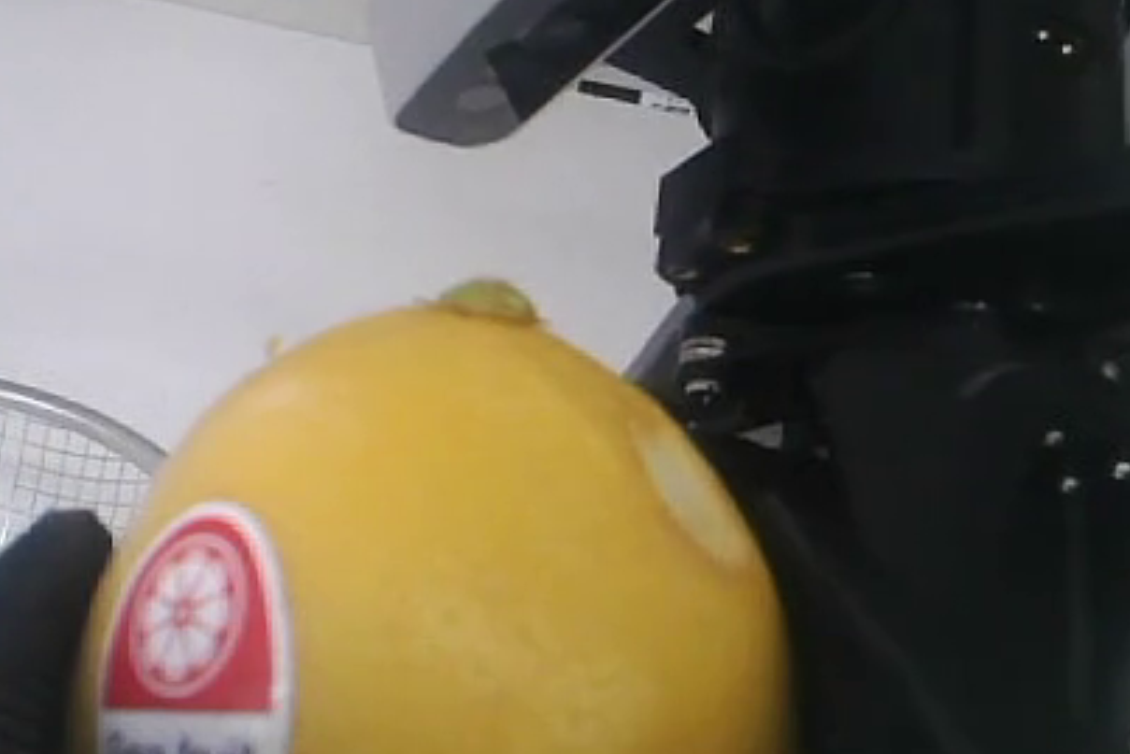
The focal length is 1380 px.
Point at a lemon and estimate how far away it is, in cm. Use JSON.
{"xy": [475, 609], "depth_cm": 8.4}
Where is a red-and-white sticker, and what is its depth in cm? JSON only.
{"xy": [197, 704], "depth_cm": 8.4}
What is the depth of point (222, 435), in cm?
9.8
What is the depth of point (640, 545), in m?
0.090
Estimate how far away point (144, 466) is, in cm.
35.5
